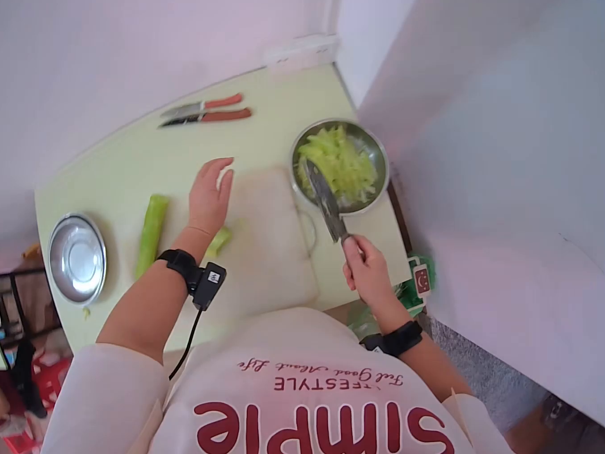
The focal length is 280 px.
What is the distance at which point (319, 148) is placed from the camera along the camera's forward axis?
0.546 metres

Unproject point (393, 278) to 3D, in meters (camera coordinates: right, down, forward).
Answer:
(0.203, 0.113, 0.577)

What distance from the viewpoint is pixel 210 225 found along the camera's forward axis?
40.6 centimetres

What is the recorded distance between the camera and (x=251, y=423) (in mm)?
170

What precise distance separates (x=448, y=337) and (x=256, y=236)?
1099 millimetres

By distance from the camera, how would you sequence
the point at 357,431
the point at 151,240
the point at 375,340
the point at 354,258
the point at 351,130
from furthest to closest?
the point at 351,130 > the point at 151,240 > the point at 354,258 > the point at 375,340 > the point at 357,431

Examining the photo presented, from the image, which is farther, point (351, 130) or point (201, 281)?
point (351, 130)

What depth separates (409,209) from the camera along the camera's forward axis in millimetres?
1074

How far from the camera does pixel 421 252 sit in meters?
1.059

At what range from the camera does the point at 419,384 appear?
0.230 meters

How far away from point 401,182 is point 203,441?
3.702 feet

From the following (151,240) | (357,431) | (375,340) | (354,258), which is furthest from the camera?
(151,240)

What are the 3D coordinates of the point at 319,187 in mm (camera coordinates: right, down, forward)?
(30, -67, 461)

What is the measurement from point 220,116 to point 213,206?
0.286 meters

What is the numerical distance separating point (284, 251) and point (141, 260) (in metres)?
0.319

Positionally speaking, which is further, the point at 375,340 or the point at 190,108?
the point at 190,108

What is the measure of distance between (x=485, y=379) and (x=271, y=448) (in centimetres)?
157.8

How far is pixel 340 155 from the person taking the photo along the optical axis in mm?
551

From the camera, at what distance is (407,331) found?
0.358 metres

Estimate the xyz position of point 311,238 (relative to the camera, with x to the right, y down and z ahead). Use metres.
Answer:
(0.019, 0.023, 0.572)

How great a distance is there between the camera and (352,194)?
1.897ft

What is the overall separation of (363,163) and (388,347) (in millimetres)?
371
